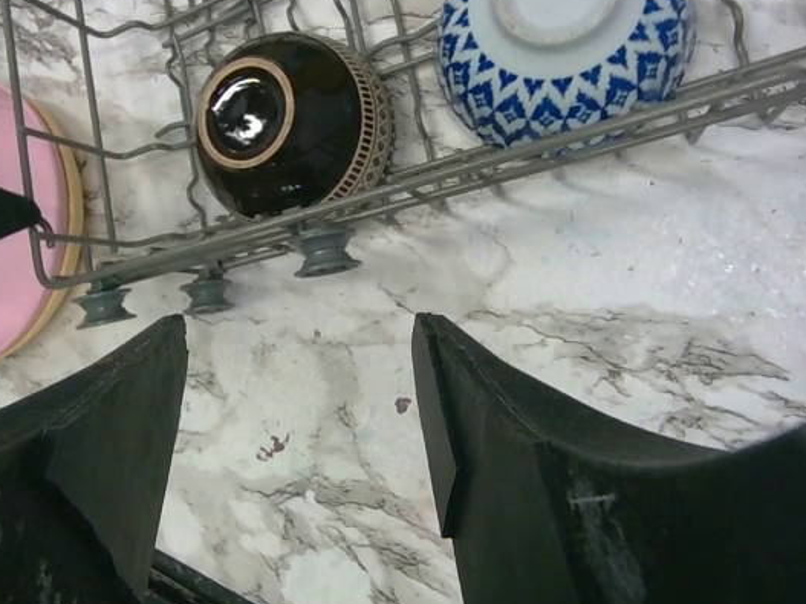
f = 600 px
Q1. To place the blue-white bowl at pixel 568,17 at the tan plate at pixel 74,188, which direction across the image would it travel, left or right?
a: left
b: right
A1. a

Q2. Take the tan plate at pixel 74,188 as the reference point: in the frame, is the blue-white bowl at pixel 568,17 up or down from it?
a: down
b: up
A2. b

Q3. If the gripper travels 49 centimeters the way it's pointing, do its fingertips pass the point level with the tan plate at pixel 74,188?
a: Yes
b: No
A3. a

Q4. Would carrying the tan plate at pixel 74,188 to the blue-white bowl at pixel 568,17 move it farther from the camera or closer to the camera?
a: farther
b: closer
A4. b

